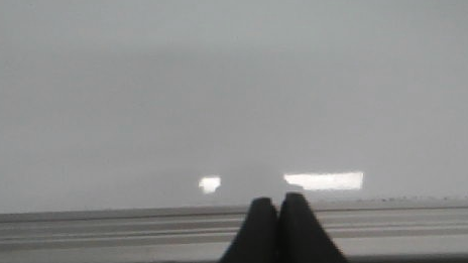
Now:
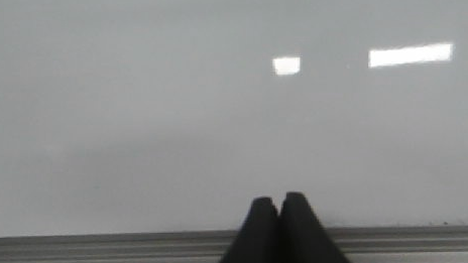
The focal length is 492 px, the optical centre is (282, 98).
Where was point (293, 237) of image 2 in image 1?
on the gripper
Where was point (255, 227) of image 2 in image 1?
on the gripper
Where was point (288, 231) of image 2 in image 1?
on the gripper
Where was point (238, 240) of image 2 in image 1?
on the gripper
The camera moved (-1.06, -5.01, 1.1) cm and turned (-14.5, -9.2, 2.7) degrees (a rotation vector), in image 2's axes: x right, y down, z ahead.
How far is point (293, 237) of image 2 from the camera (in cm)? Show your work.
Match in image 1: it moves with the camera, so can't triangulate
Depth by eye ≈ 9.2 cm
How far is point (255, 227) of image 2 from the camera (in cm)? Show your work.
Match in image 1: it moves with the camera, so can't triangulate
Depth by eye ≈ 9.6 cm
